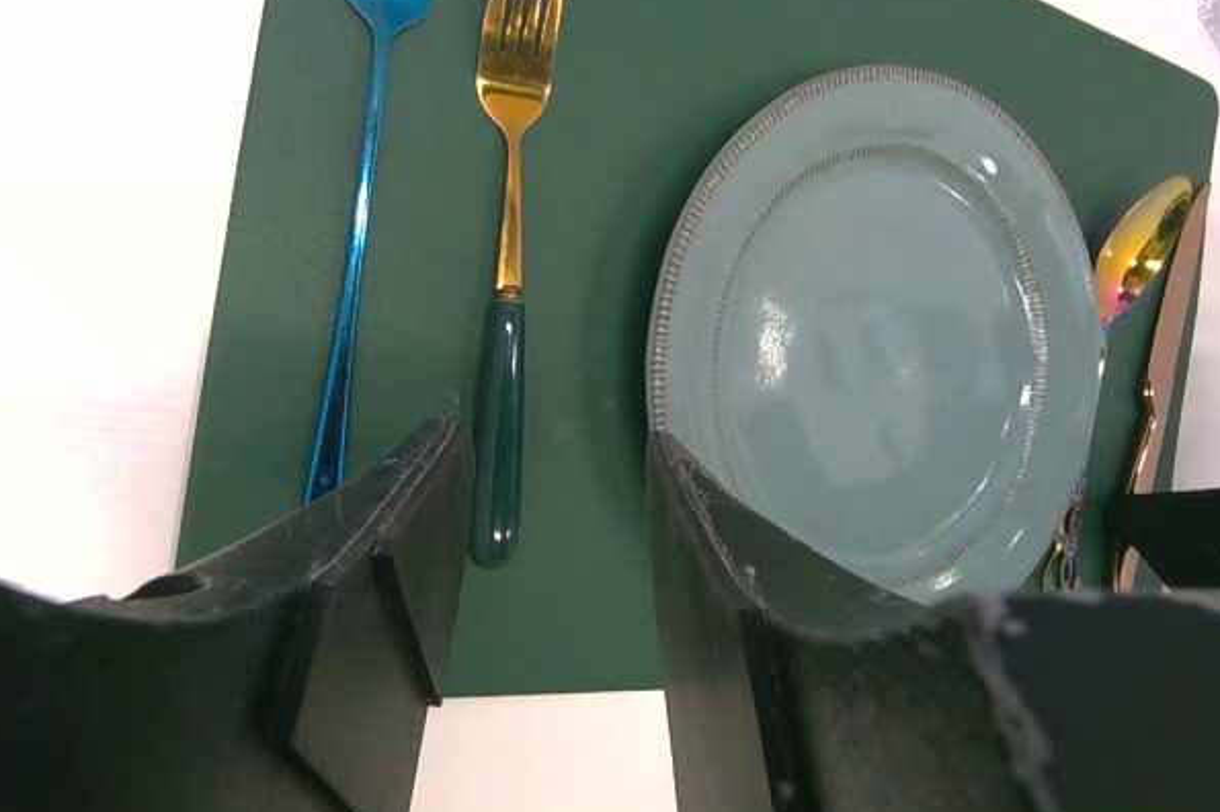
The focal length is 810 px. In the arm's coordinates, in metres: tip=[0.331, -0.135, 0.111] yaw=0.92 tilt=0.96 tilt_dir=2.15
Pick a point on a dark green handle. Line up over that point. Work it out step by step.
Dark green handle: at (501, 419)
Where the gripper would land: (427, 403)
Error right in the image ≈ 0.022 m
Error up in the image ≈ -0.004 m
Image right, in the arm's axes = (cos(yaw), sin(yaw)) = (cos(0.92), sin(0.92)) = (0.606, 0.796)
Image up, in the arm's axes = (-sin(yaw), cos(yaw)) = (-0.796, 0.606)
Move = error right × image right + error up × image up = 0.022 × (0.606, 0.796) + (-0.004) × (-0.796, 0.606) = (0.017, 0.015) m
New position = tip + move = (0.331, -0.135) + (0.017, 0.015) = (0.348, -0.120) m
Length of the move = √(0.017² + 0.015²) = 0.023 m
Lined up already (within 0.02 m)? 0.023 ≥ 0.02, so no
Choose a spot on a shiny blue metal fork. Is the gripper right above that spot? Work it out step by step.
Shiny blue metal fork: at (368, 163)
Where the gripper would land: (427, 403)
Error right in the image ≈ -0.019 m
Error up in the image ≈ 0.070 m
Image right, in the arm's axes = (cos(yaw), sin(yaw)) = (cos(0.92), sin(0.92)) = (0.606, 0.796)
Image up, in the arm's axes = (-sin(yaw), cos(yaw)) = (-0.796, 0.606)
Move = error right × image right + error up × image up = -0.019 × (0.606, 0.796) + 0.070 × (-0.796, 0.606) = (-0.067, 0.027) m
New position = tip + move = (0.331, -0.135) + (-0.067, 0.027) = (0.264, -0.108) m
Length of the move = √((-0.067)² + 0.027²) = 0.072 m
Lined up (within 0.02 m)? 0.072 ≥ 0.02, so no
